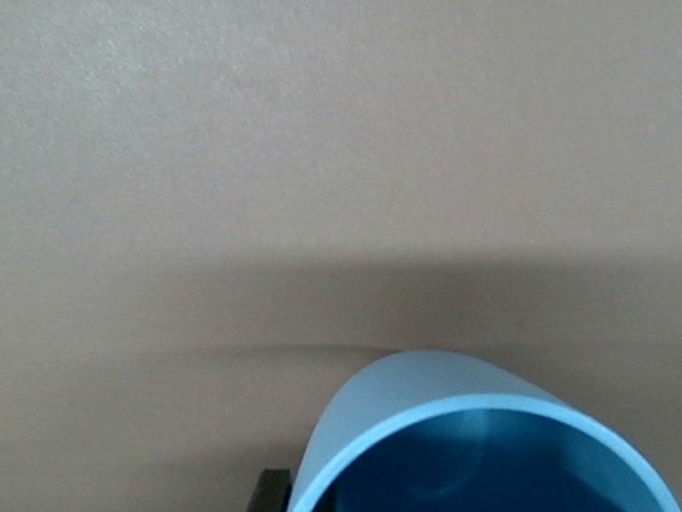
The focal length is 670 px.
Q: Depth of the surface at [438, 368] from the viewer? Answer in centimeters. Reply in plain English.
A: It's roughly 15 cm from the lens.
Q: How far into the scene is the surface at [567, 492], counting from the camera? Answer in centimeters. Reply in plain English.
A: Maybe 17 cm.
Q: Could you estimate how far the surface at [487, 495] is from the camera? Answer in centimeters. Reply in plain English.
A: Looks like 20 cm.
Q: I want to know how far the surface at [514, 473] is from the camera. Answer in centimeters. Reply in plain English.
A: Maybe 20 cm.
